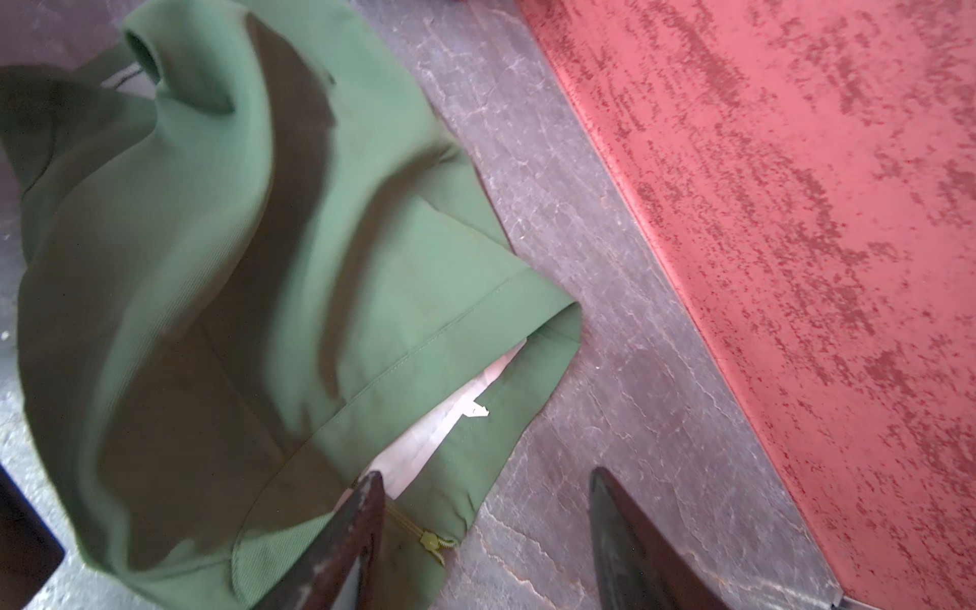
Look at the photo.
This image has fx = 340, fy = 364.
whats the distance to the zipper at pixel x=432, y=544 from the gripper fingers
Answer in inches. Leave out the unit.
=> 6.2
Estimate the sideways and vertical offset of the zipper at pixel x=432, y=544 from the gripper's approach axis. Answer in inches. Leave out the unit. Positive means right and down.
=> -1.3, 5.5
